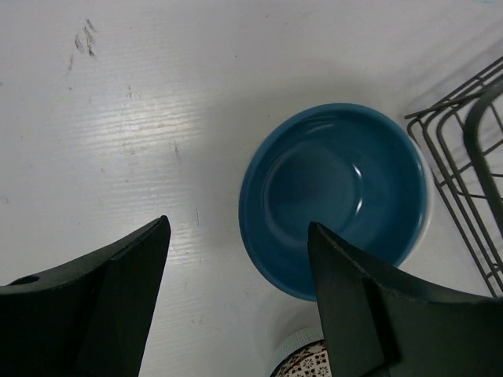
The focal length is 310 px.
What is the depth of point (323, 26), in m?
0.245
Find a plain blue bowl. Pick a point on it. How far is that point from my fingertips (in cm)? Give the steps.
Where the fingertips would meet: pixel (238, 227), depth ≈ 14.9 cm
Plain blue bowl: pixel (339, 166), depth ≈ 21.1 cm
Ahead = object depth - fingertip depth = 21.1 - 14.9 = 6.2 cm
Right of the fingertips ≈ 6.7 cm
Down from the fingertips ≈ -3.4 cm
Straight-line distance = √(ahead² + right² + down²) = √(6.2² + 6.7² + (-3.4)²) = 9.7 cm
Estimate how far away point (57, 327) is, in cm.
6.4
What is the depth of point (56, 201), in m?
0.249
